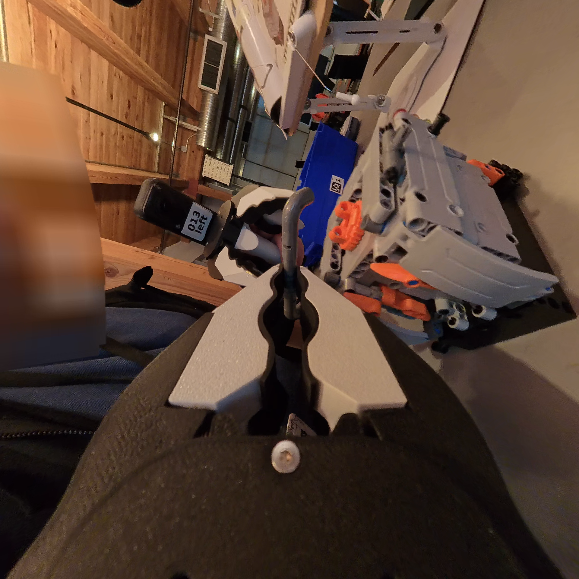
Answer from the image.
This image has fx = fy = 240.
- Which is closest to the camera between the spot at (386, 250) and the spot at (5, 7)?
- The spot at (386, 250).
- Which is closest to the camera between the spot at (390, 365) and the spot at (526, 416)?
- The spot at (390, 365).
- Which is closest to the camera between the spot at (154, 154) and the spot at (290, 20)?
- The spot at (290, 20).
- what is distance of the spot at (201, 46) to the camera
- 4.234 meters.
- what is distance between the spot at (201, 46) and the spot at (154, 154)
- 2.056 meters.
